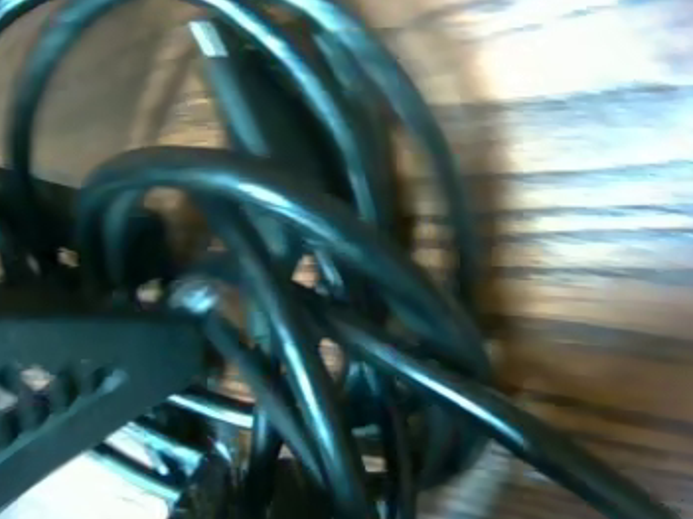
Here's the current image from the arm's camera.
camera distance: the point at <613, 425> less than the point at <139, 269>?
yes

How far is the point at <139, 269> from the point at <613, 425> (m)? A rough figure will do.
0.08 metres

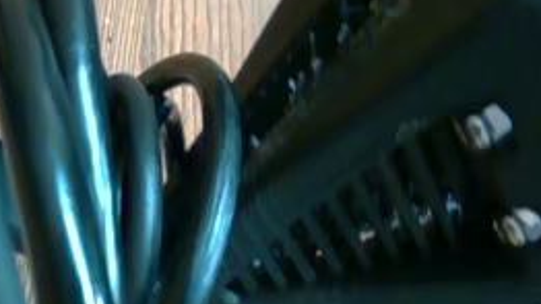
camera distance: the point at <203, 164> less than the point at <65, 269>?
no

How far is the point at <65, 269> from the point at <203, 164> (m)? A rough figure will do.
0.04 metres

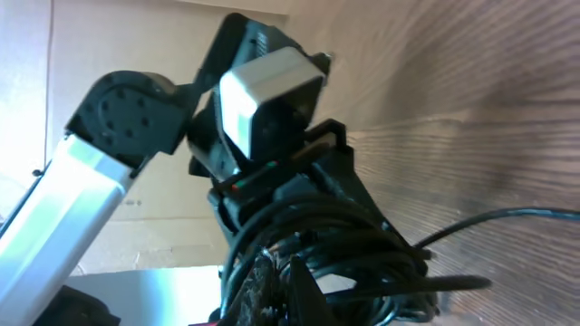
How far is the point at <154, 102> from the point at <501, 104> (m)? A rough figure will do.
0.24 metres

